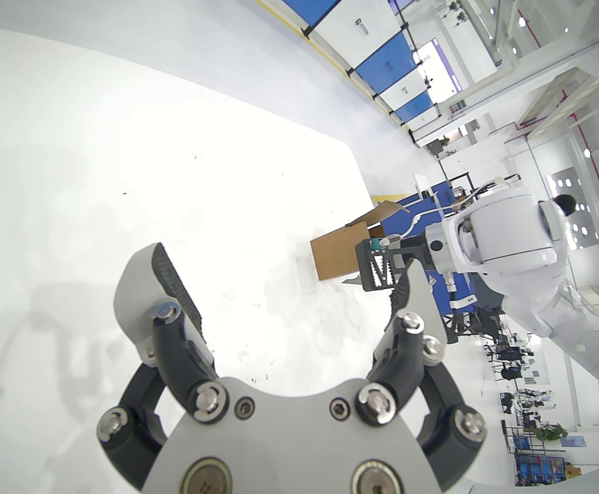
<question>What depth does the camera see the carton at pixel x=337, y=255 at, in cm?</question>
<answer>40.2 cm</answer>
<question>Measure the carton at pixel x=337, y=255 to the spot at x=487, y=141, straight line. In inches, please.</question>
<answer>319.1 in</answer>
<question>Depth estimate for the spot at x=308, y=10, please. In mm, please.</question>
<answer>2702 mm</answer>
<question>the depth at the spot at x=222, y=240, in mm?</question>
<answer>297 mm</answer>
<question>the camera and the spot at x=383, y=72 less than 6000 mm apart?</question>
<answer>yes</answer>
